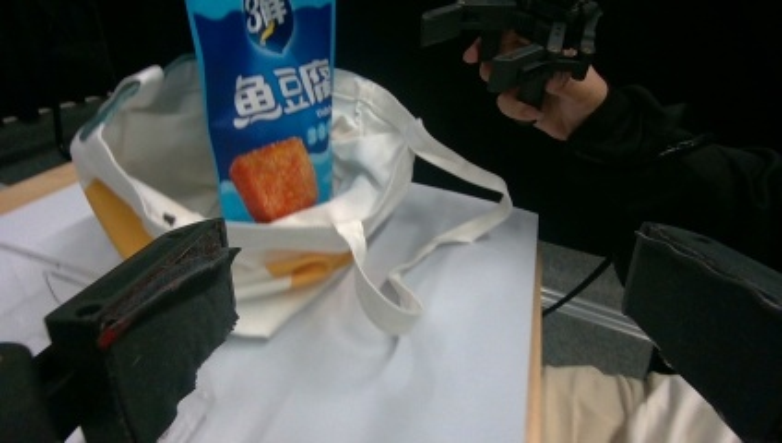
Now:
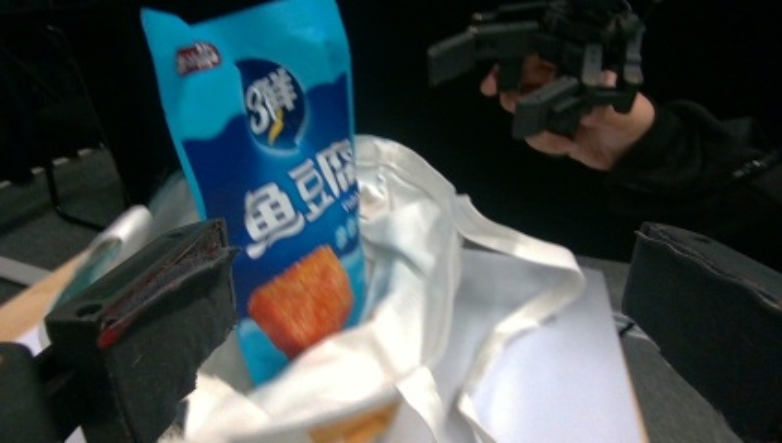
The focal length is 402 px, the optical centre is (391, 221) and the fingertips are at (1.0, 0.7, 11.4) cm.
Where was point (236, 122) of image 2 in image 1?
[236, 17]
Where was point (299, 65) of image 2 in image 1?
out of view
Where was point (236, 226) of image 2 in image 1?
[227, 101]
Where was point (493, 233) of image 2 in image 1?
[439, 153]
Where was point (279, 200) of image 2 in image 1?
[264, 90]
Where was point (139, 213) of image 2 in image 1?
[155, 69]
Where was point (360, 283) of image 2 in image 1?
[326, 184]
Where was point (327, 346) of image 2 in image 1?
[290, 218]
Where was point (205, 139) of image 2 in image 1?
[211, 18]
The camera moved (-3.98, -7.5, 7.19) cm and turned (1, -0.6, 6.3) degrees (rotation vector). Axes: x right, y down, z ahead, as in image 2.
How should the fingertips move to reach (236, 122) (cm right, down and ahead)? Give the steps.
Match in image 1: (236, 17)
Lens distortion: small
Corrected for the turn = (236, 17) rotated by (-1, 0.6, -6.3) degrees = (221, 44)
Disparity in y = 44 - 122 = -78 px
Pixels from centre = 44 - 221 = -177 px
Depth = (focal length * move down - pixels from centre * move ahead) / disparity = (402 * (-7.5) - (-177) * 7.19) / (-78) = (-3015 - (-1272.63)) / (-78) = -1742.37 / (-78) = 22.3 cm
Right of the camera = (x - centre x) * depth / focal length = (236 - 391) * 22.3 / 402 = -8.6 cm
Down from the camera = (y - centre y) * depth / focal length = (122 - 221) * 22.3 / 402 = -5.5 cm
Offset = (right, down, depth) - fingertips = (-8.6, -5.5, 22.3) - (1.0, 0.7, 11.4) = (-9.6, -6.2, 10.9) cm
Between the fingers? no
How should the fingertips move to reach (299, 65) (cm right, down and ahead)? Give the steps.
Match in image 1: out of view, so can't triangulate
Estimated depth: about 25.7 cm
Right of the camera = (x - centre x) * depth / focal length = (299 - 391) * 25.7 / 402 = -5.9 cm
Down from the camera = (y - centre y) * depth / focal length = (65 - 221) * 25.7 / 402 = -10.0 cm
Offset = (right, down, depth) - fingertips = (-5.9, -10.0, 25.7) - (1.0, 0.7, 11.4) = (-6.9, -10.7, 14.3) cm
Between the fingers? no
